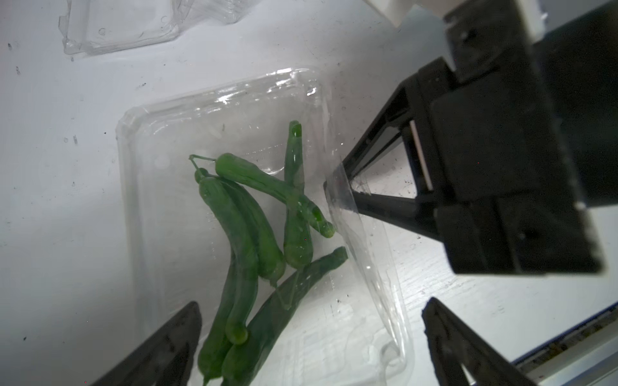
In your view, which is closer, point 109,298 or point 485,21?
point 485,21

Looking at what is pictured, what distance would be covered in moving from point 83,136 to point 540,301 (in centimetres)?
45.9

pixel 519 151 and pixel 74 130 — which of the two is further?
pixel 74 130

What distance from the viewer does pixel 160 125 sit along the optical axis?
0.741ft

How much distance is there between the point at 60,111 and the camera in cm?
23.4

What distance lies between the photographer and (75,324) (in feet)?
0.635

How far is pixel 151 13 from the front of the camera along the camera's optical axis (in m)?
0.253

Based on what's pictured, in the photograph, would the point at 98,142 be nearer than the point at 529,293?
No

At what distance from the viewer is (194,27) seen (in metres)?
0.247

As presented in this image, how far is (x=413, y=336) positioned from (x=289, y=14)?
1.072 ft

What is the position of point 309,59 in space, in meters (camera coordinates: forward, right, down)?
(0.234, 0.002, -0.131)

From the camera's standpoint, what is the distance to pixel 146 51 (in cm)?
24.4

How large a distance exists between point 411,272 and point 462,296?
0.045 meters

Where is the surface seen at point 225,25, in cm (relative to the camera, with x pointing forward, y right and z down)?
(24.6, -9.3, -17.4)

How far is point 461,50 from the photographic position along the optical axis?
53mm

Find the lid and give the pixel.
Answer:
(364, 240)

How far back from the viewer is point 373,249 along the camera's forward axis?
19.6cm

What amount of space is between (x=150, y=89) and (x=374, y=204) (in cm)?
26.1
